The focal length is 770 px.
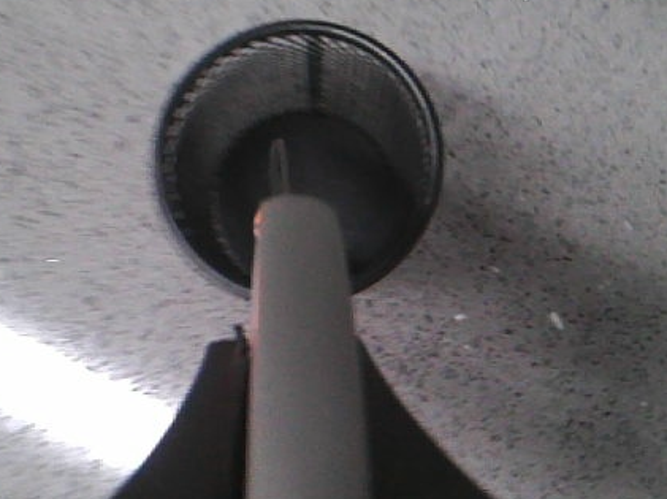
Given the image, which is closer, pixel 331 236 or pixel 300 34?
pixel 331 236

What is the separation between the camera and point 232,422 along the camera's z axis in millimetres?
90

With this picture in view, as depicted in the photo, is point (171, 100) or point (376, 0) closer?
point (171, 100)

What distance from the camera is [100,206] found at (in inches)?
12.96

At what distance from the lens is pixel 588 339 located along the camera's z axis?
0.32 meters

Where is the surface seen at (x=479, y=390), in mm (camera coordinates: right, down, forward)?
(58, 56, 321)

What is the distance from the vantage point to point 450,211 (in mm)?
330

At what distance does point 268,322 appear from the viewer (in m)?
0.09

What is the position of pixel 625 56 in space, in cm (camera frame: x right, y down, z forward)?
(12.5, -8.3, 33.7)

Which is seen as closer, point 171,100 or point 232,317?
point 171,100

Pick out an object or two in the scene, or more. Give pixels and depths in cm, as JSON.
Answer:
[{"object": "grey scissors handle", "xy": [304, 426], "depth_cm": 7.6}, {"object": "bucket", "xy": [194, 141], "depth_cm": 25.9}]

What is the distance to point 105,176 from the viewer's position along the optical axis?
1.085ft

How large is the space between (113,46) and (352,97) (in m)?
0.12

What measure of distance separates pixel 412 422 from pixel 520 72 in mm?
273

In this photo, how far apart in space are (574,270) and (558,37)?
101mm

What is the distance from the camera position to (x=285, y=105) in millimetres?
309

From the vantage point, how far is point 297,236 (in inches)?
3.99
